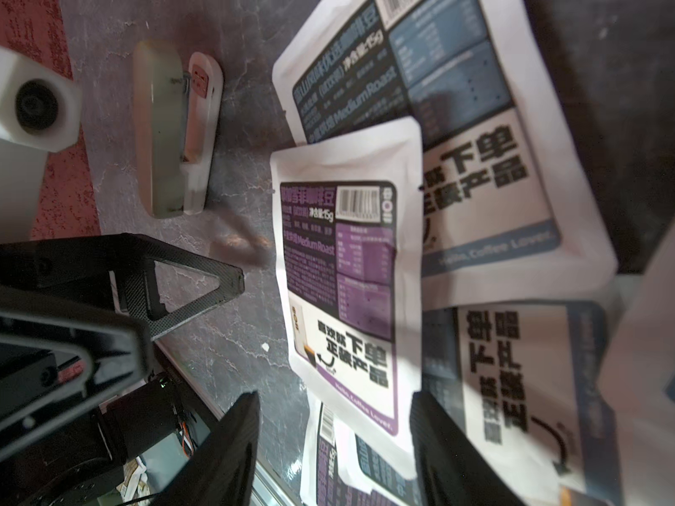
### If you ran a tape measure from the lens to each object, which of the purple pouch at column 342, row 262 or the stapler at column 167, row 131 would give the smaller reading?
the purple pouch

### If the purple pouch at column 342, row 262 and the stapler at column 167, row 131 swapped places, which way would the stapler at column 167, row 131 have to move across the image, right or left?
right

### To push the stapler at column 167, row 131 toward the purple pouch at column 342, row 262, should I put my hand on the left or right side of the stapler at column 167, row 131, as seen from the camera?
left

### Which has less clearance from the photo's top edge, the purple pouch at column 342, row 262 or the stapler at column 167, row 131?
the stapler

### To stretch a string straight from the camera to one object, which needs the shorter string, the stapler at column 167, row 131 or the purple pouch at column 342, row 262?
the purple pouch

